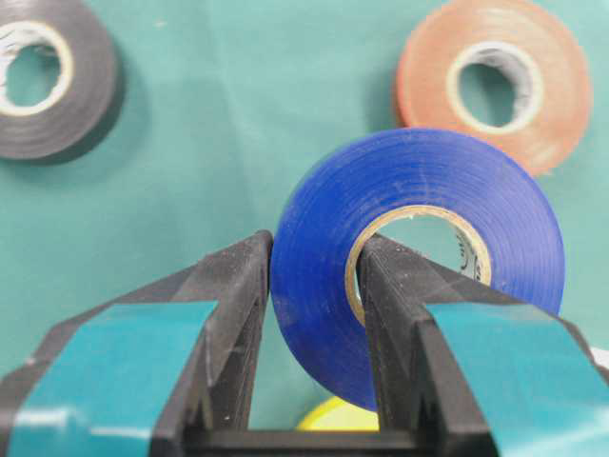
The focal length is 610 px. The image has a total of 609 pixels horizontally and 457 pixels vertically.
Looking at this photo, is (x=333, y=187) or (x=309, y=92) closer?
(x=333, y=187)

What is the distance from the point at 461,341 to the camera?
0.257 ft

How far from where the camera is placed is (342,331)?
5.36 inches

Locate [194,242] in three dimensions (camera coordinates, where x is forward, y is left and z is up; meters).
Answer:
(0.246, 0.041, -0.007)

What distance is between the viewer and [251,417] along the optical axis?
0.241 meters

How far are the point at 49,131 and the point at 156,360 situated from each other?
0.176 meters

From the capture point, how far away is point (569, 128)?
23.3cm

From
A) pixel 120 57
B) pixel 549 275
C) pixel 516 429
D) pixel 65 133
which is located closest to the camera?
pixel 516 429

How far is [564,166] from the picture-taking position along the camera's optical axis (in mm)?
251

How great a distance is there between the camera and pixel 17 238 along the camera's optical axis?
24.4 centimetres

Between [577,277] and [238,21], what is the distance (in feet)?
0.576

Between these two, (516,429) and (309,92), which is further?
(309,92)

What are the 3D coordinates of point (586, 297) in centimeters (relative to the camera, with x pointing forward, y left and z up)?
(24.8, -11.9, -3.0)

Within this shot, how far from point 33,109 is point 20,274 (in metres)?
0.066

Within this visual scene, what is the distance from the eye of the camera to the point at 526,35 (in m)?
0.235

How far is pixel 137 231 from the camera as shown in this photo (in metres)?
0.245

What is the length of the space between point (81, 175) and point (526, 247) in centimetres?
18.1
